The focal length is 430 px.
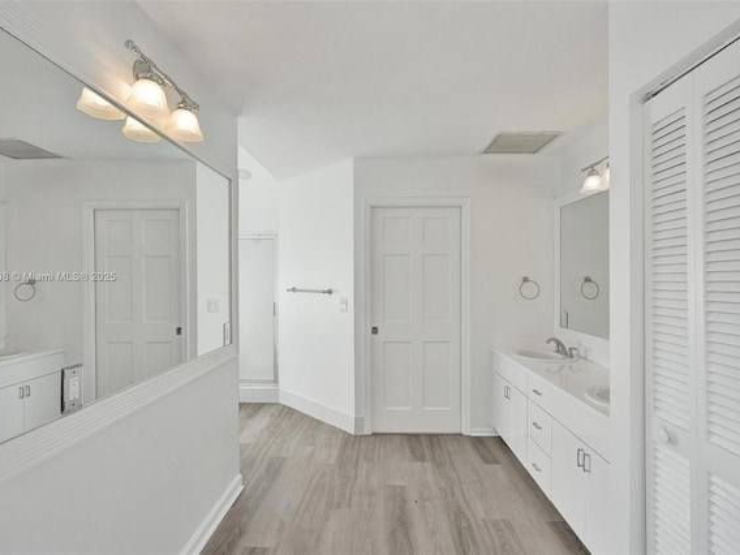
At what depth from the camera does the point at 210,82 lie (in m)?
2.29

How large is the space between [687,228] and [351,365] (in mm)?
2925

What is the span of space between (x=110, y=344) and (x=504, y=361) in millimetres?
2849

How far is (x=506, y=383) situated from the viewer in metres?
3.43

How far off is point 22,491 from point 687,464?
1.90 metres

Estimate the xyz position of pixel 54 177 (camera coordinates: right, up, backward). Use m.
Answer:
(-0.91, 0.29, -1.23)

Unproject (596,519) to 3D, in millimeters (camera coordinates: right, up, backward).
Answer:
(1061, -1135, -2033)

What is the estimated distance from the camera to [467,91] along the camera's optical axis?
2456mm

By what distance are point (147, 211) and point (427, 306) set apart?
8.73 ft

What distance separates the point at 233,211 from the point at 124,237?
3.94ft

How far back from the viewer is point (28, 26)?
1.12 m

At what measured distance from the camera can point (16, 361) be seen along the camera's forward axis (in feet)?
3.65

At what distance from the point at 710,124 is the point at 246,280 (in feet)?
14.3

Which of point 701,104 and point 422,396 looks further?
point 422,396

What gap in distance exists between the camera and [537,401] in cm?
278

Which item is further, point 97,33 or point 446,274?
point 446,274

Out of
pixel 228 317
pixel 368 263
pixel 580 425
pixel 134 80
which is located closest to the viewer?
pixel 134 80

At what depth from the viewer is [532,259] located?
12.5ft

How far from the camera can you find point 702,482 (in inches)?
50.7

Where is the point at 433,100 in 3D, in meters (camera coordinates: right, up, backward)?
(0.38, 1.06, -2.59)

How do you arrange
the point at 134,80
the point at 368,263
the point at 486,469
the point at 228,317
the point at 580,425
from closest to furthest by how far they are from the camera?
1. the point at 134,80
2. the point at 580,425
3. the point at 228,317
4. the point at 486,469
5. the point at 368,263

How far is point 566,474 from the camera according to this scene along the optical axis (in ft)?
7.74
